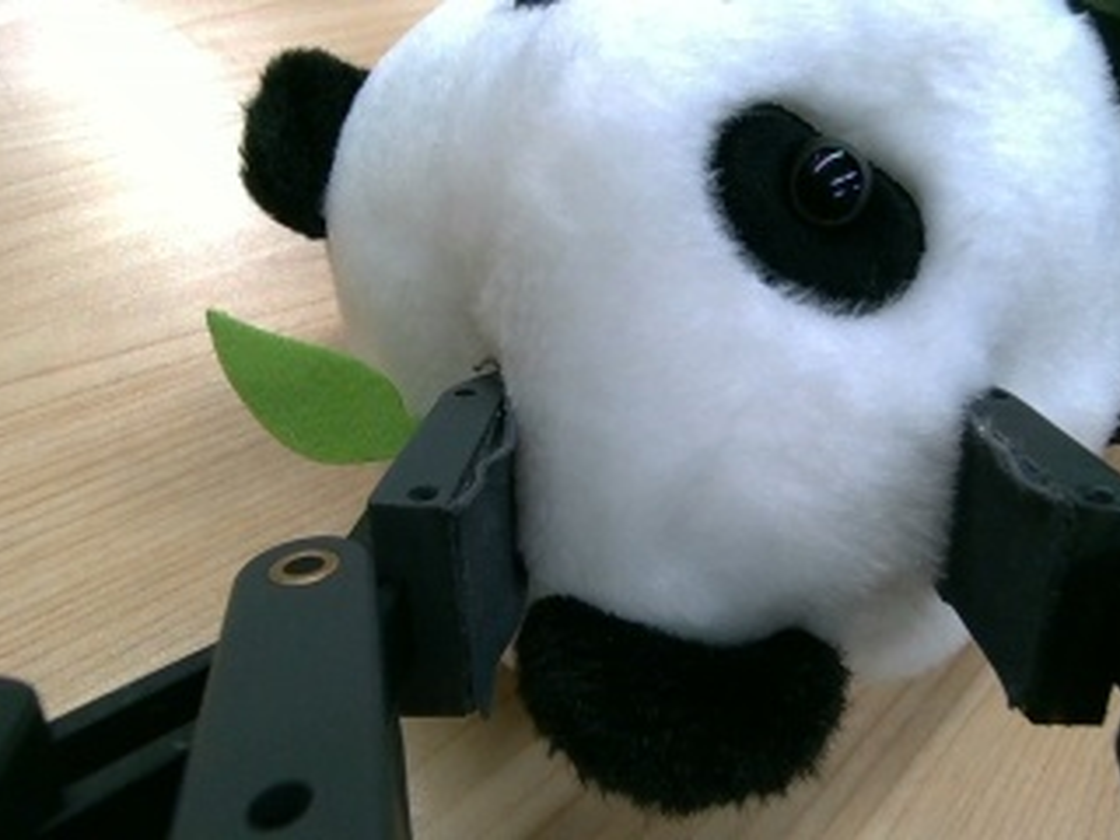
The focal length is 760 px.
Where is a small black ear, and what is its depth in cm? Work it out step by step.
Position in the image: (313, 82)
Edges: (273, 215), (316, 50)
Span in the image = sqrt((316 - 273)**2 + (215 - 50)**2) = 171 px
Real span ~ 2.9 cm
Depth = focal length * real span / span in the image = 760 * 2.9 / 171 = 12.9 cm
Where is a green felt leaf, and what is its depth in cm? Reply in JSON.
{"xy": [320, 400], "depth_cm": 13.6}
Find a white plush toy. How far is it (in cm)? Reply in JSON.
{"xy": [775, 218], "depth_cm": 9.0}
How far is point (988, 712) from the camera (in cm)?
14.8
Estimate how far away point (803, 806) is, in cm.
13.0
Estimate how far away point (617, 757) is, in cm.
8.5
